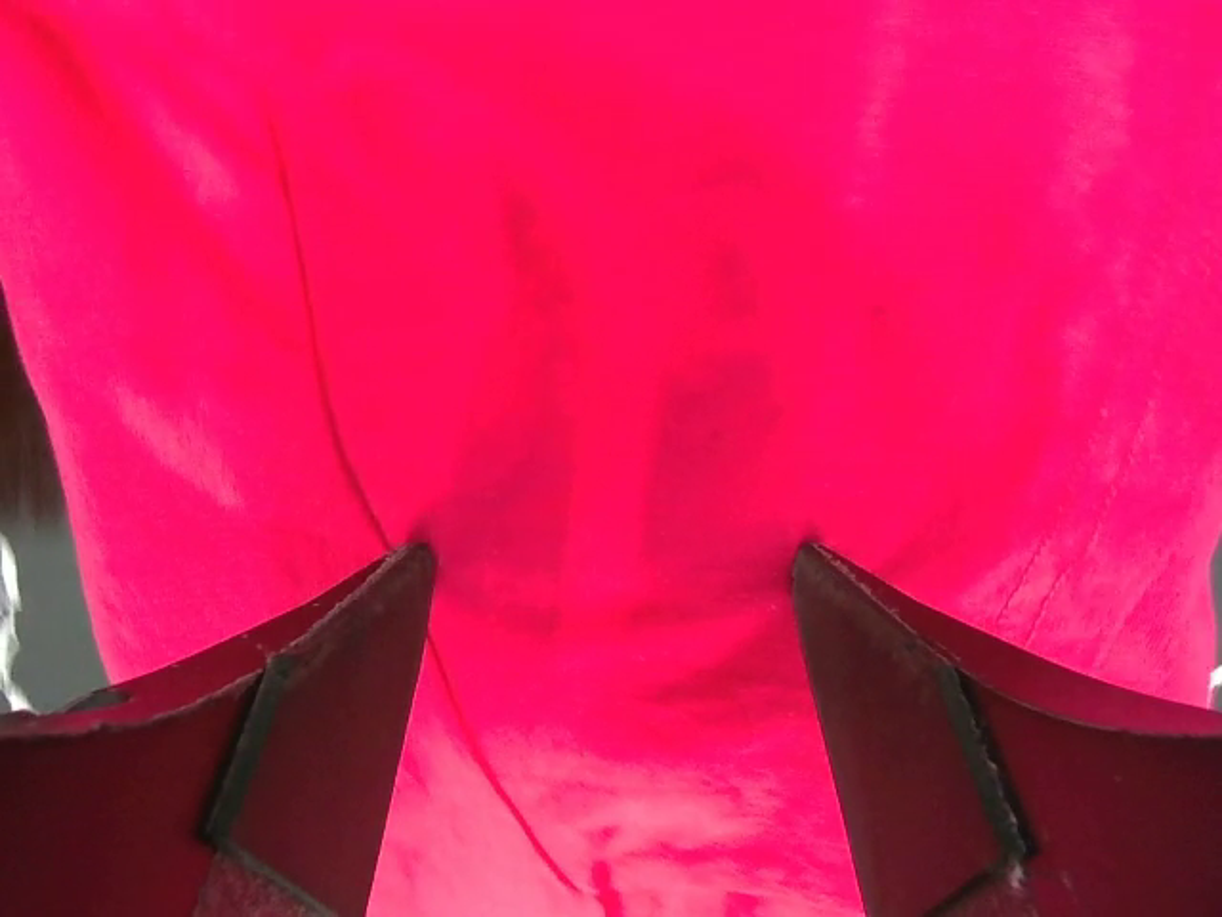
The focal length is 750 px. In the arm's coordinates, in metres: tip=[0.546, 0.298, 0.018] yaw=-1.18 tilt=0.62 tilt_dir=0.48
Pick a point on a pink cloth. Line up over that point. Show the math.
Pink cloth: pixel (690, 287)
Where the gripper would land: (609, 564)
Offset right in the image ≈ 0.014 m
Offset up in the image ≈ 0.054 m
Image right, in the arm's axes = (cos(yaw), sin(yaw)) = (cos(-1.18), sin(-1.18)) = (0.381, -0.925)
Image up, in the arm's axes = (-sin(yaw), cos(yaw)) = (0.925, 0.381)
Move = offset right × image right + offset up × image up = 0.014 × (0.381, -0.925) + 0.054 × (0.925, 0.381) = (0.055, 0.008) m
Target = tip + move = (0.546, 0.298) + (0.055, 0.008) = (0.601, 0.306) m
Distance to move = √(0.055² + 0.008²) = 0.056 m
Lined up already (within 0.02 m)? 0.056 ≥ 0.02, so no
